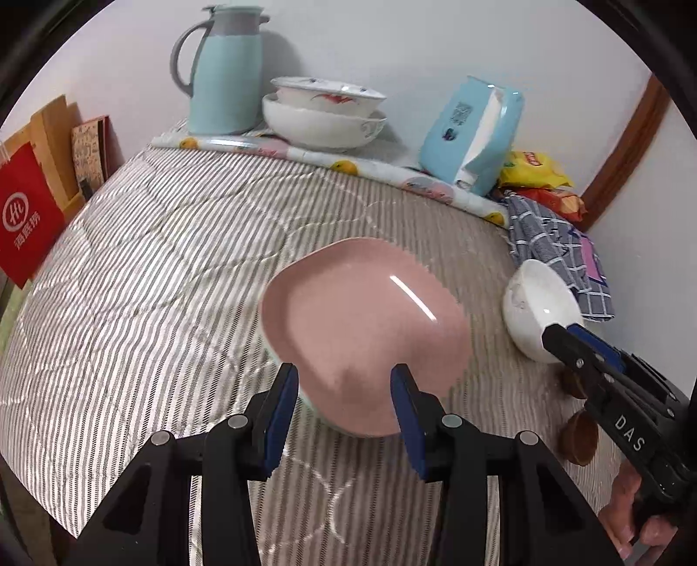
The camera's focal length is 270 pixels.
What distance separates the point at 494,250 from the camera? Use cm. 33.7 centimetres.
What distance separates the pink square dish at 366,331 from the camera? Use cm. 21.3 centimetres.
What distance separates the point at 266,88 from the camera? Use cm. 36.5 centimetres.
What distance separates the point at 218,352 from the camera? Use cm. 18.5 centimetres.
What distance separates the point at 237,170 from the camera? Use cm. 30.6 centimetres.
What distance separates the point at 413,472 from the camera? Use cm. 16.7 centimetres.
